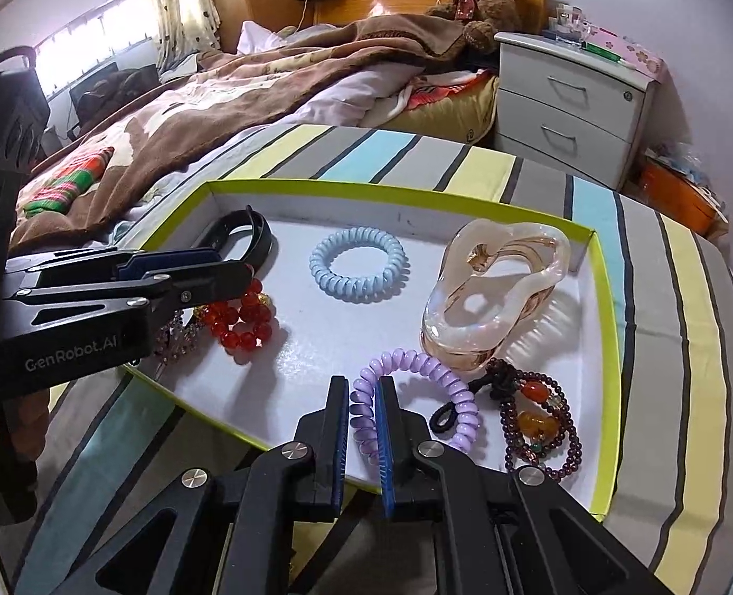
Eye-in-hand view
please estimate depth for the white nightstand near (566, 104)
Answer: 0.573 metres
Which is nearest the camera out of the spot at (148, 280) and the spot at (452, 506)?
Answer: the spot at (452, 506)
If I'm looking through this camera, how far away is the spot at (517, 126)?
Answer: 0.728 metres
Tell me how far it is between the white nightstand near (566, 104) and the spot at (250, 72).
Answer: 1.049 metres
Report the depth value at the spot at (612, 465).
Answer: 0.079 metres
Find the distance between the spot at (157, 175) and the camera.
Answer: 0.434 metres
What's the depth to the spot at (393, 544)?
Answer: 0.101 metres
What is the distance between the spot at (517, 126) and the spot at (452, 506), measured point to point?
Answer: 0.931 metres
